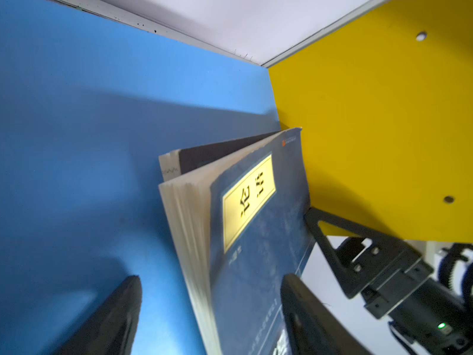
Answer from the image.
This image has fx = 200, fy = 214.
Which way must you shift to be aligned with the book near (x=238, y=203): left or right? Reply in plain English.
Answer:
Right for the book near (x=238, y=203).
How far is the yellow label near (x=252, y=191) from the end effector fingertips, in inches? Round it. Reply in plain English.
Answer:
Around 2 inches, I'd say.
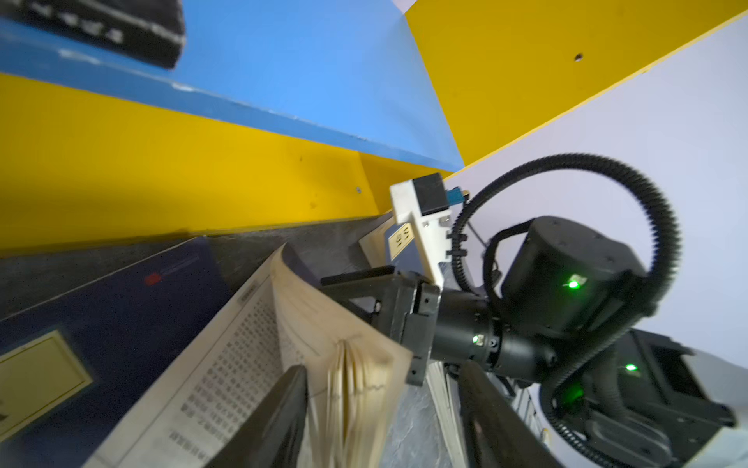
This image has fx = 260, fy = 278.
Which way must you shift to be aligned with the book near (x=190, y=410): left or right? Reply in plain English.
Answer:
Left for the book near (x=190, y=410).
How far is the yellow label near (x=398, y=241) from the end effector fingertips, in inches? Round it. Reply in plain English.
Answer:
Around 11 inches, I'd say.
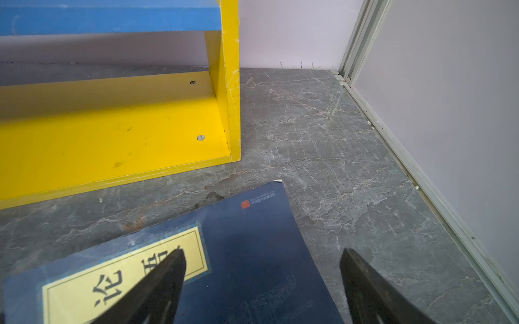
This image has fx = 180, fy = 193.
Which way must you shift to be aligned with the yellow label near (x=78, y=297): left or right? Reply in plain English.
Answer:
Left for the yellow label near (x=78, y=297).
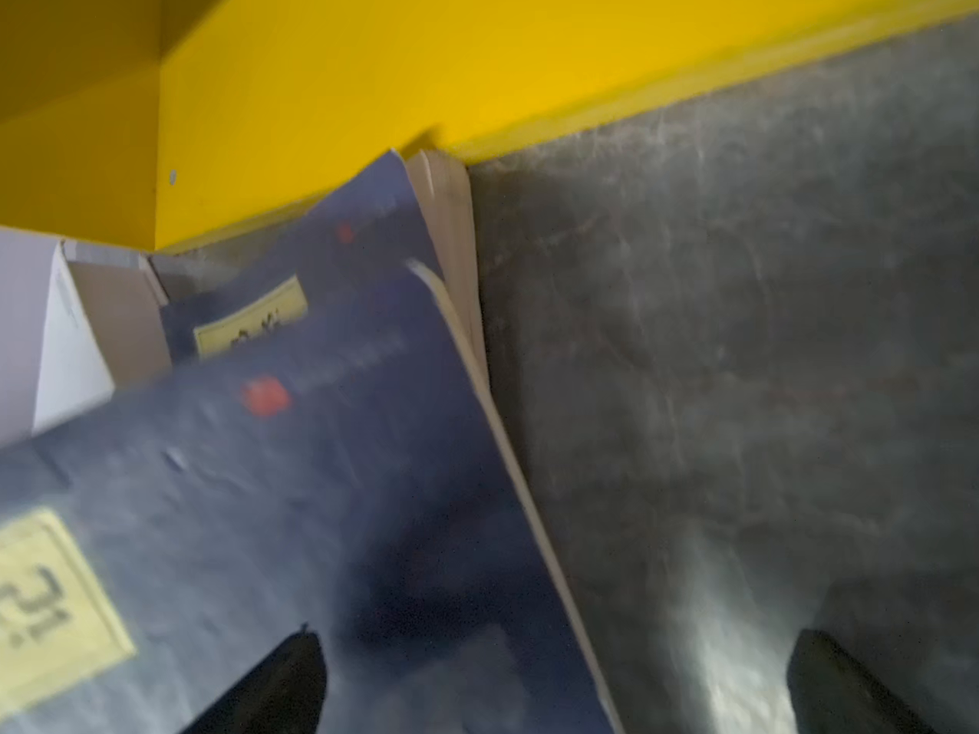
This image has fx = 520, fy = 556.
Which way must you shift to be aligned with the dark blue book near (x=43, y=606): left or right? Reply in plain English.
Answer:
Left for the dark blue book near (x=43, y=606).
